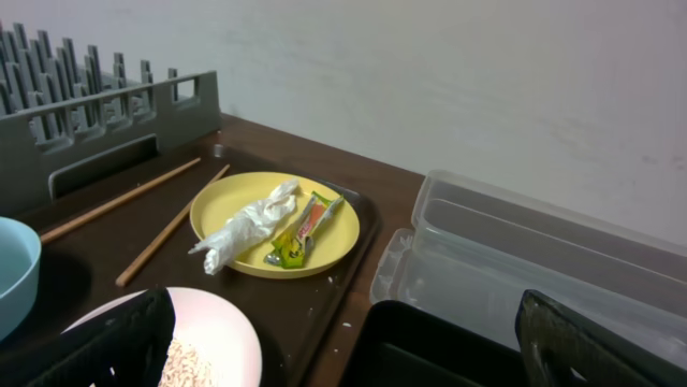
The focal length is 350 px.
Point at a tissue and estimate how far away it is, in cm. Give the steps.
Location: (249, 227)
Edge pixels: (239, 211), (260, 241)
Apparent span = √((260 - 239)² + (241 - 211)²) = 37 px
True span ≈ 4.0 cm
Distance = focal length · true span / apparent span = 350 · 4.0 / 37 = 37.8 cm
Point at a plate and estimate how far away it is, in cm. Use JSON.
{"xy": [234, 191], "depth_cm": 43.0}
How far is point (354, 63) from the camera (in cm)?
57.3
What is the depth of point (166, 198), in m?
0.405
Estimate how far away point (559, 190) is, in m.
0.556
